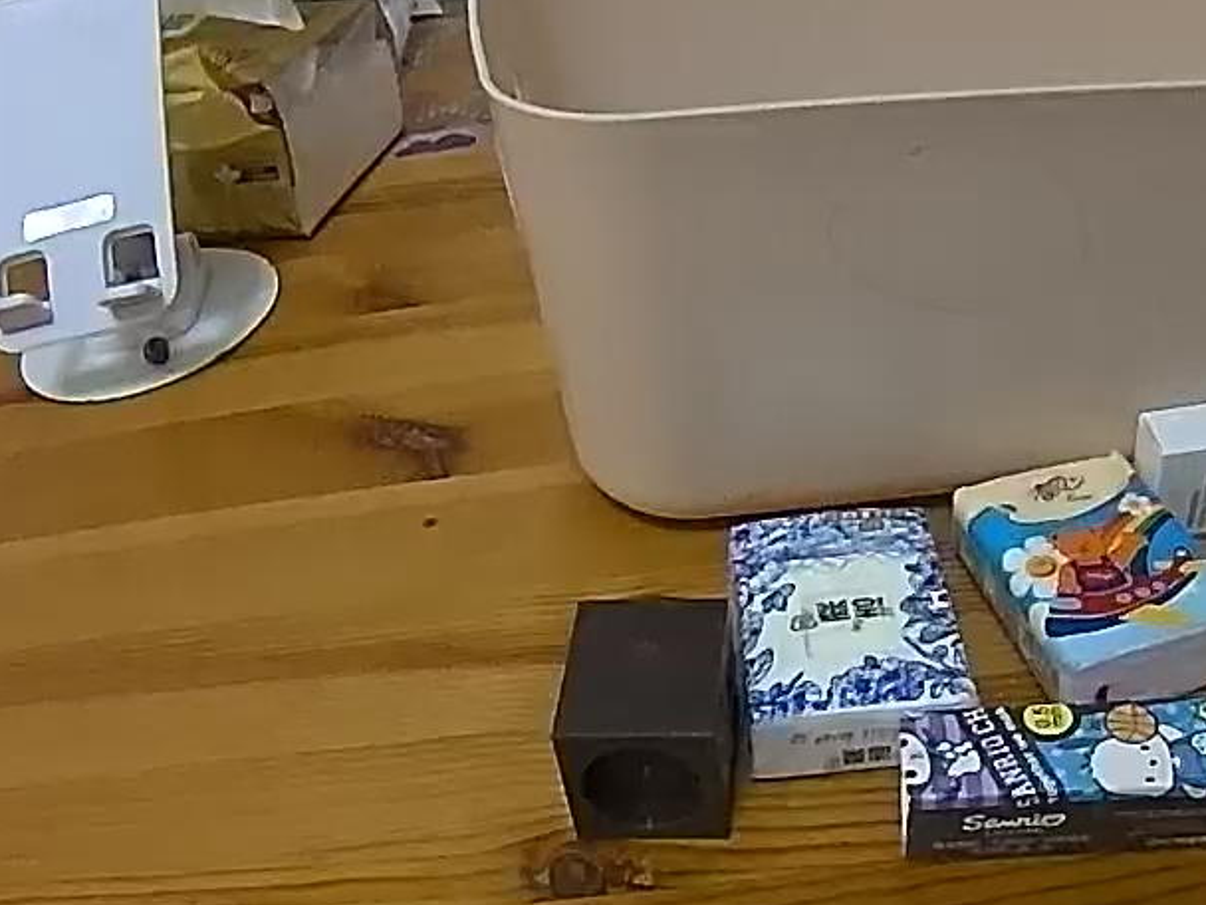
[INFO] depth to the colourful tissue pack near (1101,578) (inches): 13
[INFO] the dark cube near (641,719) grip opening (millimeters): 36
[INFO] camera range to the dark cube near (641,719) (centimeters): 28
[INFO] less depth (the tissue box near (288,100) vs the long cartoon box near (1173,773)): long cartoon box
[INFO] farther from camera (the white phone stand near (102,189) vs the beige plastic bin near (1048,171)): white phone stand
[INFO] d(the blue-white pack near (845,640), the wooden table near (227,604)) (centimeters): 17
